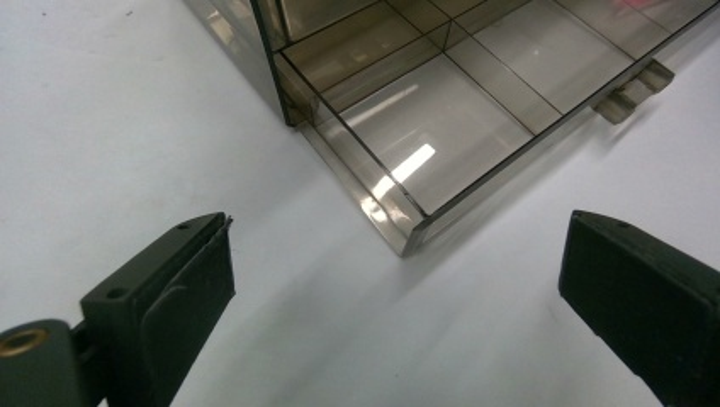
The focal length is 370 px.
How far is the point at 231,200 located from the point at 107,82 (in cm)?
9.0

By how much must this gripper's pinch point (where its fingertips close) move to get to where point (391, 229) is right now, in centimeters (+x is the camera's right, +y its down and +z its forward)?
(0.2, 0.2, 2.6)

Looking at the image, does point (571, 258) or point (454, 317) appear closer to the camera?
point (571, 258)

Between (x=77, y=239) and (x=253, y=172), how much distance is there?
0.070 metres

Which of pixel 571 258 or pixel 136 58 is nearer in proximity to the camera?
pixel 571 258

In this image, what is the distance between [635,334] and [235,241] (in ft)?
0.396

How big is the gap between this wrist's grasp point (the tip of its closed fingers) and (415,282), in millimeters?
29

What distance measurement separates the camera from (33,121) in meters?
0.160

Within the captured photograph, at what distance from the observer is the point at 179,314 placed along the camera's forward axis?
0.068m

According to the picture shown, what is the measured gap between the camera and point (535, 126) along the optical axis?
0.160m

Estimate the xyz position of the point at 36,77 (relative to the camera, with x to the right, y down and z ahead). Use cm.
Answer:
(-15.1, -5.9, 17.1)

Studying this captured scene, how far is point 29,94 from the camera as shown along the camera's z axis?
16.6 cm

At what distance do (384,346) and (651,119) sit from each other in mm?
153

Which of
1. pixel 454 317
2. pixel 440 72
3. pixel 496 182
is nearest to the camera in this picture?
pixel 454 317

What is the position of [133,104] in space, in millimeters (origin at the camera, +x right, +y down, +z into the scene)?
(-102, -45, 164)

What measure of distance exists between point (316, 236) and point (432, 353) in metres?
0.057

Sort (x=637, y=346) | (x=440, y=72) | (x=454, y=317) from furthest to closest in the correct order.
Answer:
(x=440, y=72) → (x=454, y=317) → (x=637, y=346)

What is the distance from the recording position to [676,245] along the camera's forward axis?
0.138 metres

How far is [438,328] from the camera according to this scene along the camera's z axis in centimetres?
12.5

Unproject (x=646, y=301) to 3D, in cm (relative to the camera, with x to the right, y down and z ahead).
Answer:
(5.3, 1.8, 6.8)

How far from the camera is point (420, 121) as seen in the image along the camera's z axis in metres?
0.161

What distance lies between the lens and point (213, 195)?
0.477ft

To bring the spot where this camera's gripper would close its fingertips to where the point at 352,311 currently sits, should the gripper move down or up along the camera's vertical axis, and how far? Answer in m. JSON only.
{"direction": "down", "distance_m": 0.030}

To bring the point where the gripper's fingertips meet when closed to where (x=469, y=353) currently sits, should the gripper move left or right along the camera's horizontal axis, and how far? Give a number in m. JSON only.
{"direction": "right", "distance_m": 0.027}

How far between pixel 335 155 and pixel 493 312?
0.085m

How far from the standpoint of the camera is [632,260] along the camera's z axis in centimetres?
7.1

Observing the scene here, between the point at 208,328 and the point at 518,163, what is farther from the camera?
the point at 518,163
